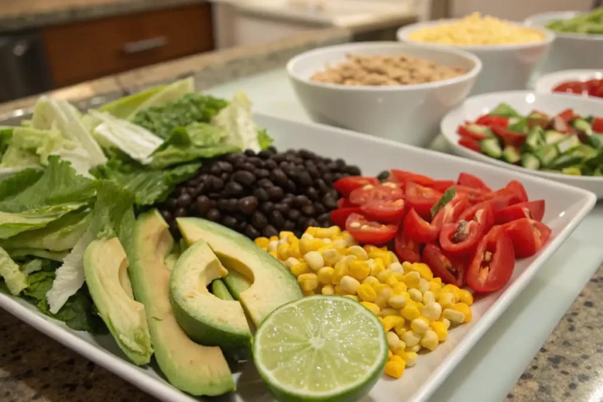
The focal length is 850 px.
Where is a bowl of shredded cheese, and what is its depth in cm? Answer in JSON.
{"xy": [489, 46], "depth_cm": 66.6}
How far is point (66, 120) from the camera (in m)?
0.552
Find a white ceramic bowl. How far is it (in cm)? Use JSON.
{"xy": [383, 101], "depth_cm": 58.6}
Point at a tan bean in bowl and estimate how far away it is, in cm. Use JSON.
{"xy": [384, 71], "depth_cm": 62.1}
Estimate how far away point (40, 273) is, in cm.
45.7
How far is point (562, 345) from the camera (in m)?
0.429
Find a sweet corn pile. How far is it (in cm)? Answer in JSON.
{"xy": [376, 287], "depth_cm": 44.1}
